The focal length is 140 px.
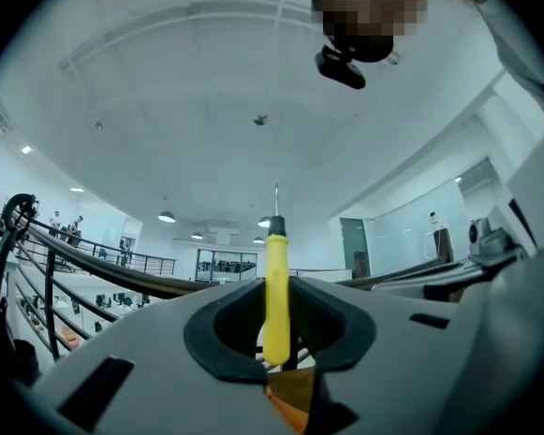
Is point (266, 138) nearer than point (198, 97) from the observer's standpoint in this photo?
No

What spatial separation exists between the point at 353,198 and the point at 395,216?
86.20 inches

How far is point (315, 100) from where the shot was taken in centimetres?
179.5

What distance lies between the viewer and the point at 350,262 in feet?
10.80

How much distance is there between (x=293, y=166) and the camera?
3286 mm

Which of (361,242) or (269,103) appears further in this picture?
(361,242)

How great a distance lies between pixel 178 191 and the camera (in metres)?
3.91

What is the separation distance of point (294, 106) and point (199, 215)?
4995mm

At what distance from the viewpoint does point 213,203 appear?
15.142 ft

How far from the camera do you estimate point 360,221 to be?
12.568 feet

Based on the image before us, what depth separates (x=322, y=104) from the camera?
1836mm

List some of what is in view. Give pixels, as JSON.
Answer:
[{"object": "screwdriver", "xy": [275, 274]}]

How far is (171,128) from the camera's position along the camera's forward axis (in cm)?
216.5

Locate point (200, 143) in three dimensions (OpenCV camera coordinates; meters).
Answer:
(-1.512, -1.547, 2.588)

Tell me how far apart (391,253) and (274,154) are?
3.99 metres

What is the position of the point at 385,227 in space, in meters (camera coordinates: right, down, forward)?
(3.270, 0.325, 3.401)

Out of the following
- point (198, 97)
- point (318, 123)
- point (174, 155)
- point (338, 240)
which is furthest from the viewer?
point (338, 240)

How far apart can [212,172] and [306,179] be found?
250.9 centimetres
